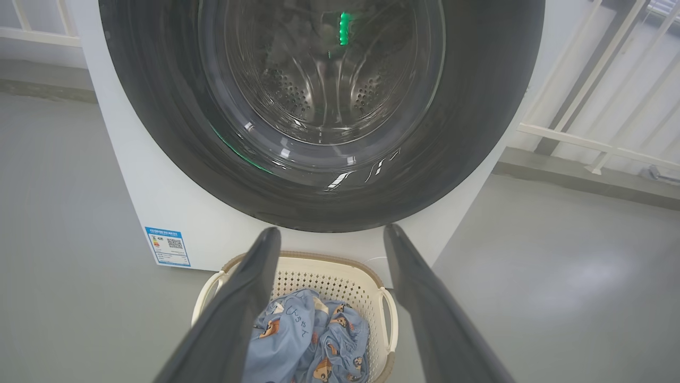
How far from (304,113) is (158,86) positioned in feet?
0.610

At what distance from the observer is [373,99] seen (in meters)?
0.380

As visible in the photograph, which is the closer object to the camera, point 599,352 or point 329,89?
point 329,89

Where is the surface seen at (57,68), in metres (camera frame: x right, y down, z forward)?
(-1.256, -0.520, 1.096)

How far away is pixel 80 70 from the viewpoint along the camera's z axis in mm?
1117

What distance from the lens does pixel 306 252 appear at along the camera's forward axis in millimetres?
512

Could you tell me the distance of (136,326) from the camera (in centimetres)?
44.8

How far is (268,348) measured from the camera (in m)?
0.395

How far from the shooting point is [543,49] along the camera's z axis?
1.041ft

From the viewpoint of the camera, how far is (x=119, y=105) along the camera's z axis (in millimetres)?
341

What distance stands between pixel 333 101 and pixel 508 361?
0.606 m

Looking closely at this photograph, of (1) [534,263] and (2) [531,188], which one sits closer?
(1) [534,263]

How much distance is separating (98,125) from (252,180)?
963 millimetres

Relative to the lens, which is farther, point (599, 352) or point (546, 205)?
point (546, 205)

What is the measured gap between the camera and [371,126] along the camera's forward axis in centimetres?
39.9

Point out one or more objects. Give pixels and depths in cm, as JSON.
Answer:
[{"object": "white railing", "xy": [585, 144], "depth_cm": 120.2}, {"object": "clothes", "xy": [303, 340], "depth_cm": 41.1}, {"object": "basket", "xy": [329, 276], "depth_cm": 51.3}]

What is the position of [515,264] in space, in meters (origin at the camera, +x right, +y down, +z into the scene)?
(0.514, 0.233, 0.765)

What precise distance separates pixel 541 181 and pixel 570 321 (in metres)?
0.808
